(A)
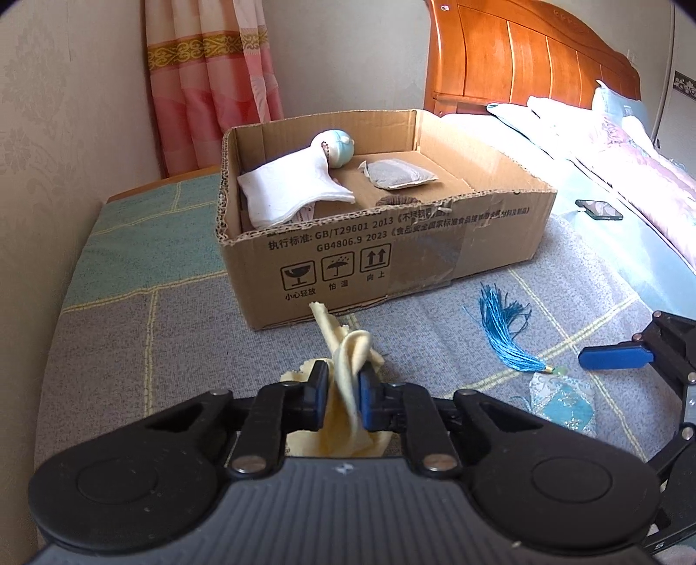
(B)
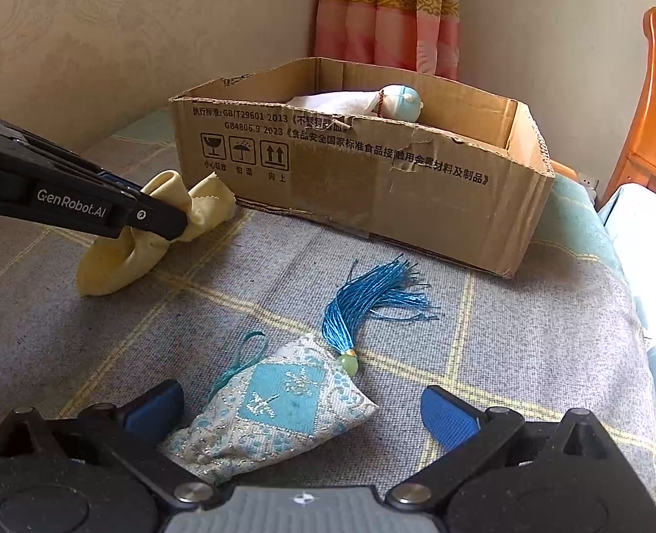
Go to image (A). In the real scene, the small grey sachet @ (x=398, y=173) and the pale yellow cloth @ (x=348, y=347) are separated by 222 mm, point to point.
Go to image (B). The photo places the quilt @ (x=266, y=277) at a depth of 206 mm.
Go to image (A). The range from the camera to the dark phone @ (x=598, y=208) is 587 mm.
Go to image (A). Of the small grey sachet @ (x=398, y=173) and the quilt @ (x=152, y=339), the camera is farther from the small grey sachet.
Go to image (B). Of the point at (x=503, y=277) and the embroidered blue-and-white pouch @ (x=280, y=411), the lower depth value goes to the embroidered blue-and-white pouch @ (x=280, y=411).
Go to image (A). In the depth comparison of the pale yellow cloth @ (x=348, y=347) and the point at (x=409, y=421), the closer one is the point at (x=409, y=421).
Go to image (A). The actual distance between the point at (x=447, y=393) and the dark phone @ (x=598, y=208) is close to 735 mm.
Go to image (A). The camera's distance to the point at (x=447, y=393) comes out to 181 mm.
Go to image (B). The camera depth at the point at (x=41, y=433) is 64 mm.
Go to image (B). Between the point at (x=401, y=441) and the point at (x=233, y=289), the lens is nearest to the point at (x=401, y=441).
